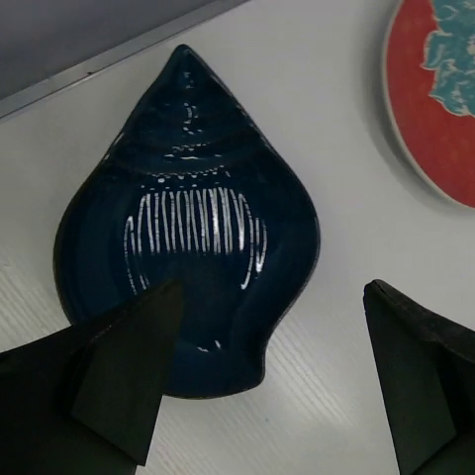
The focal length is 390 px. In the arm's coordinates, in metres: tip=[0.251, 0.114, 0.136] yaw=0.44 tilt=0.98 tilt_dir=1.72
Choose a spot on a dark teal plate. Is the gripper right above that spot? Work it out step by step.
Dark teal plate: at (191, 200)
Going straight down, the gripper lands at: (217, 274)
Error right in the picture: about -0.016 m
Error up in the picture: about 0.045 m
Picture right, in the arm's axes = (cos(yaw), sin(yaw)) = (cos(0.44), sin(0.44)) = (0.905, 0.426)
Picture up, in the arm's axes = (-sin(yaw), cos(yaw)) = (-0.426, 0.905)
Move = error right * picture right + error up * picture up = -0.016 * (0.905, 0.426) + 0.045 * (-0.426, 0.905) = (-0.034, 0.034) m
New position = tip + move = (0.251, 0.114) + (-0.034, 0.034) = (0.217, 0.148) m
Distance to move = sqrt((-0.034)^2 + 0.034^2) = 0.048 m
Lined up (within 0.02 m)? 0.048 >= 0.02, so no
